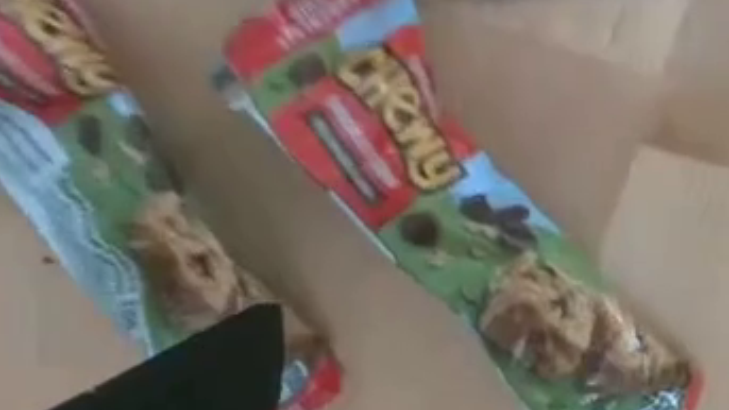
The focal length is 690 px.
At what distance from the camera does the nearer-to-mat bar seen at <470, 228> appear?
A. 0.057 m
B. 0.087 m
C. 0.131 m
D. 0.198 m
C. 0.131 m

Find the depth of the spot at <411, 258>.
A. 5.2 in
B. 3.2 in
A. 5.2 in

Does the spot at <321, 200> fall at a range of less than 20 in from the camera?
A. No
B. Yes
B. Yes

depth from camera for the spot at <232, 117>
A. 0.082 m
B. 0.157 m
B. 0.157 m

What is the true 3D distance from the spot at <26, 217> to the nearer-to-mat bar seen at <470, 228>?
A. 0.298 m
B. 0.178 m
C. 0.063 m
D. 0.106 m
D. 0.106 m

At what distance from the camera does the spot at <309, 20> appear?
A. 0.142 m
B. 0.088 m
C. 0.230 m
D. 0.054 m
A. 0.142 m

